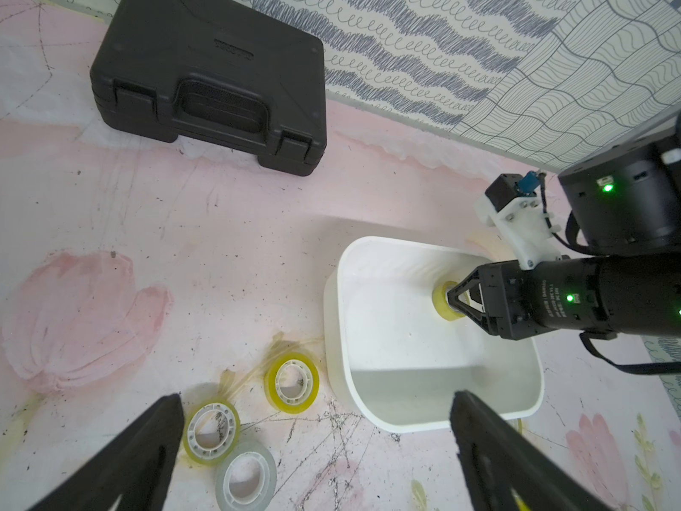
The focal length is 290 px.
[request] how far away is pixel column 313, row 157 from the camera in this shot
Measure in inches.
[reply] Roughly 13.1in.
[request] Need depth of pixel column 565, row 454 from the camera. Measure in inches.
[reply] Roughly 15.4in.
[request] what depth is pixel column 74, row 239 at
Measure in inches.
[reply] Roughly 9.2in.
[request] I want to know how far pixel column 57, row 290 is from the camera. Measure in inches.
[reply] Roughly 8.5in.
[request] What distance is pixel column 316, row 314 from the camera at (inches)?
[reply] Roughly 12.2in.
[request] Given pixel column 27, row 153 and pixel column 353, row 111, return the one closer to the camera.
[reply] Pixel column 27, row 153.
